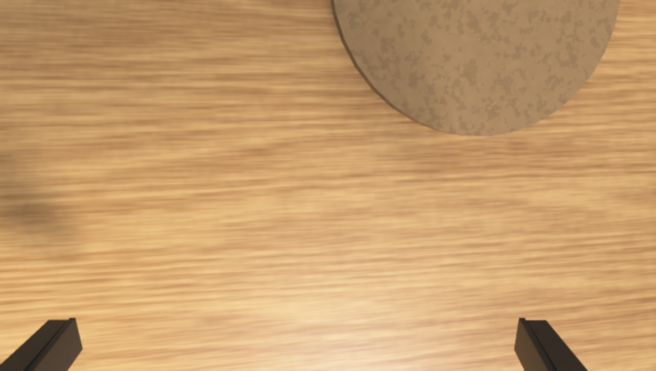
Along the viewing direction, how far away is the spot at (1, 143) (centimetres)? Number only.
13.7
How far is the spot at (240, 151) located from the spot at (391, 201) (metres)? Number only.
0.050
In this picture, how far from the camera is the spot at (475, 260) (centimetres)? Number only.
16.9
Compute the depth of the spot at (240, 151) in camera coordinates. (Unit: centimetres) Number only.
15.0
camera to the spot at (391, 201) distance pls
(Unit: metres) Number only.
0.161
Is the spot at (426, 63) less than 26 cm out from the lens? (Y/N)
Y.
